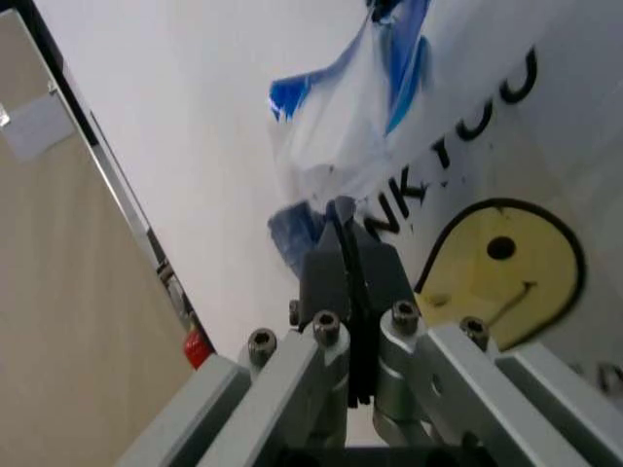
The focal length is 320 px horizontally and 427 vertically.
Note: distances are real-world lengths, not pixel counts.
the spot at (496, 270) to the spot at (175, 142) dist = 22.3 inches
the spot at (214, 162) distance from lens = 22.1 inches
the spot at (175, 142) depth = 24.3 inches
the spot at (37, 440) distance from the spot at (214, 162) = 67.8 inches
